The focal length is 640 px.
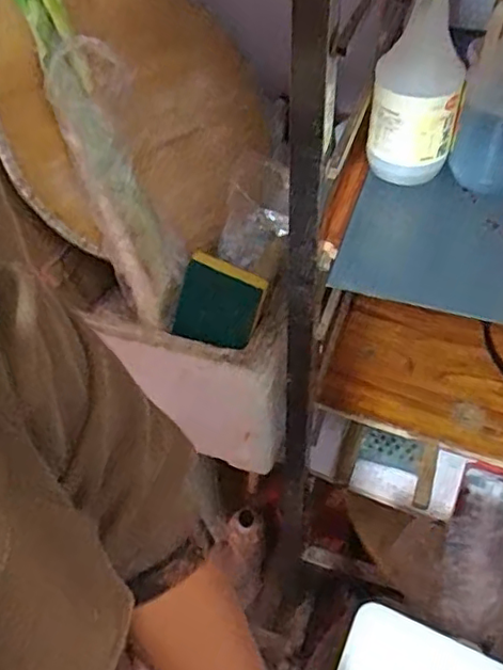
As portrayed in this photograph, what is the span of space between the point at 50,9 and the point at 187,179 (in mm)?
281

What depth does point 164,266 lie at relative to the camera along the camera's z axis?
2.573 feet

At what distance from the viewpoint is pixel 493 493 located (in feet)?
3.501

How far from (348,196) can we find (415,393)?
0.331 meters

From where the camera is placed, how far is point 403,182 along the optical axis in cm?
68.6

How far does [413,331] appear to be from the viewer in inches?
38.48

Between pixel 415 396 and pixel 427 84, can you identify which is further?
pixel 415 396

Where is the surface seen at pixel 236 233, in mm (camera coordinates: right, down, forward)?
(-19, -131, 812)

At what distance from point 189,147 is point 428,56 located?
1.330ft

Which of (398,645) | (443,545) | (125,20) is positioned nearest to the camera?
(398,645)

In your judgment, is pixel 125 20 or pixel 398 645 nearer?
pixel 398 645

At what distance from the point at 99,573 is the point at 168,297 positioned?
547mm

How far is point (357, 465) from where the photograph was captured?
0.939 m

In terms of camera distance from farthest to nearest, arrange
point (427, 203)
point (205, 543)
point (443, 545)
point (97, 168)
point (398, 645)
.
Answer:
point (443, 545) > point (97, 168) > point (427, 203) > point (398, 645) > point (205, 543)

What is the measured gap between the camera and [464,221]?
0.662 m

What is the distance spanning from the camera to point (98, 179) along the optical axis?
76.2 centimetres

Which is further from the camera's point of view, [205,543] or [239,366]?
[239,366]

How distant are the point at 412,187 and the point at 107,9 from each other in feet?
1.635

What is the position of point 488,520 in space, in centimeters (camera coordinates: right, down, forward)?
(38.4, 29.8, 106.9)

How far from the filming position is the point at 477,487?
1080 mm

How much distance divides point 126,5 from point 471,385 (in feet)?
2.362

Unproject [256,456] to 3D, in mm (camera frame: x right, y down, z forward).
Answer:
(7, 165, 896)

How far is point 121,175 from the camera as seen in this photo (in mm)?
753
